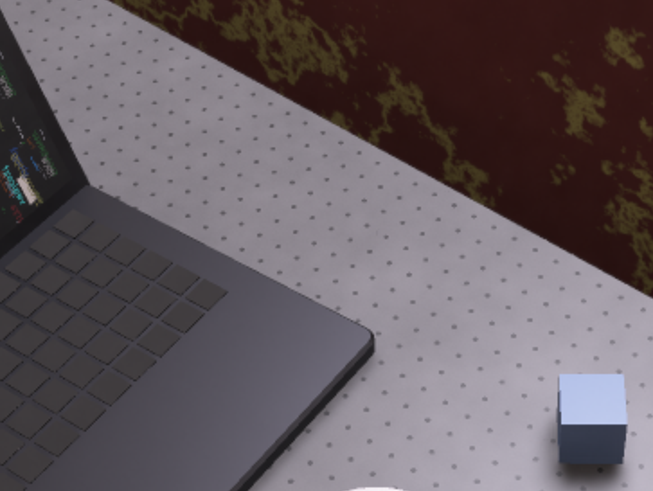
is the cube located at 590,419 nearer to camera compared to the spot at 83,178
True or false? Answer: true
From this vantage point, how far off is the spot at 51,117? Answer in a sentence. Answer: Its depth is about 90cm.
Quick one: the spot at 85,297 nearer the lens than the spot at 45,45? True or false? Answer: true
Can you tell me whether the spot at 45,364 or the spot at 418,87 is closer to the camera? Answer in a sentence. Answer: It looks like the spot at 45,364 is nearer.
